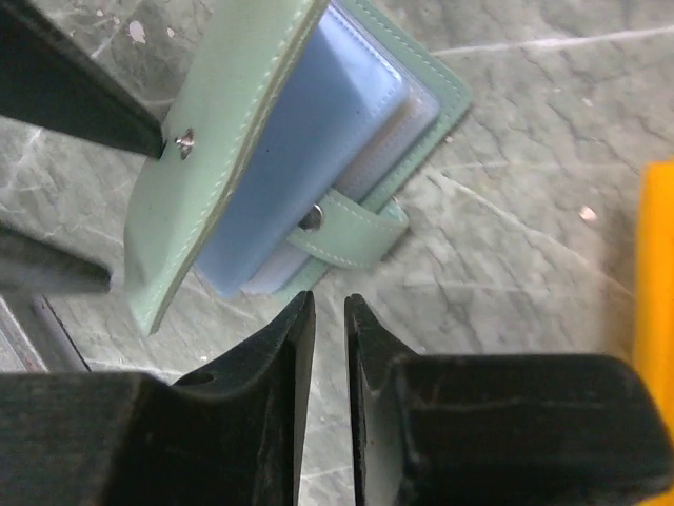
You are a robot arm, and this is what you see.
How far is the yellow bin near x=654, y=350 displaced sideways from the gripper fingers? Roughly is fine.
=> right: 8 cm
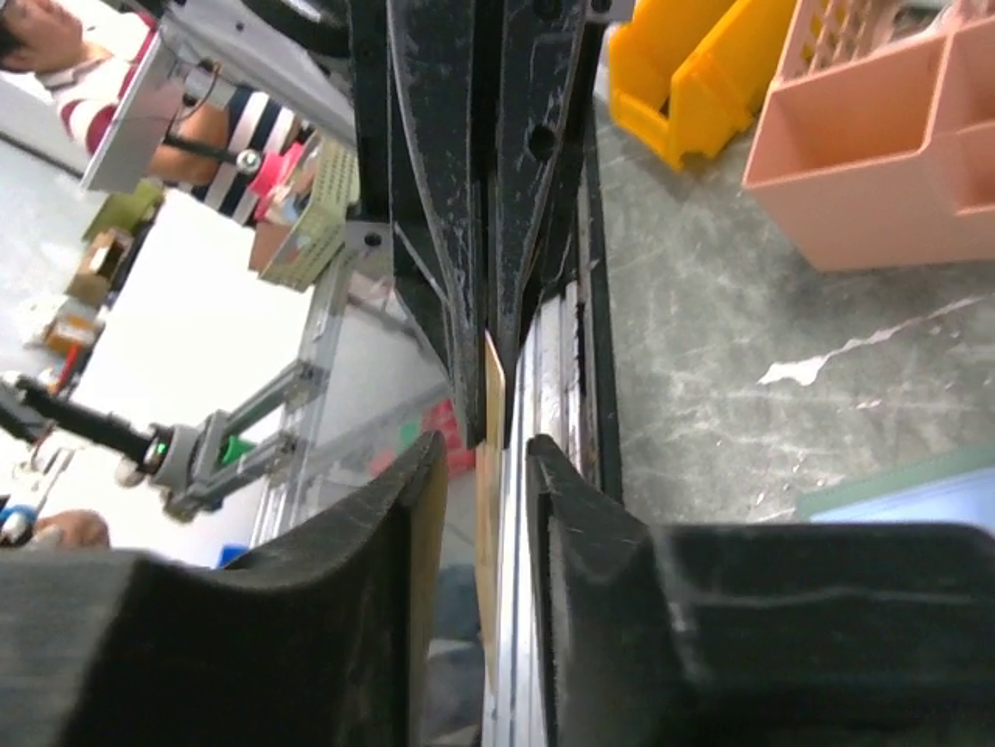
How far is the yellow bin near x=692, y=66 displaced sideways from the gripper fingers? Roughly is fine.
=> right: 12 cm
